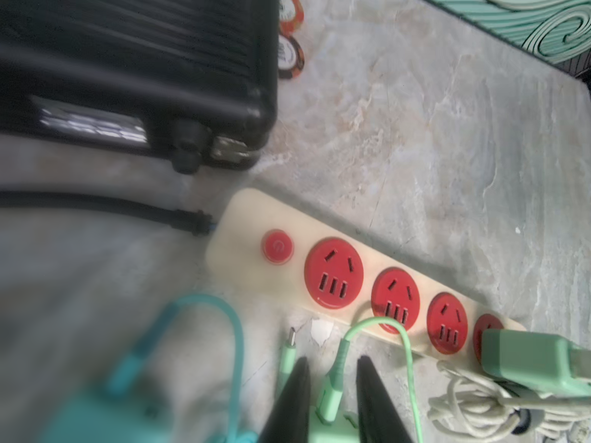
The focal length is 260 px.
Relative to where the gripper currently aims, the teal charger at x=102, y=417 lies 8.8 cm to the left and 1.9 cm down.
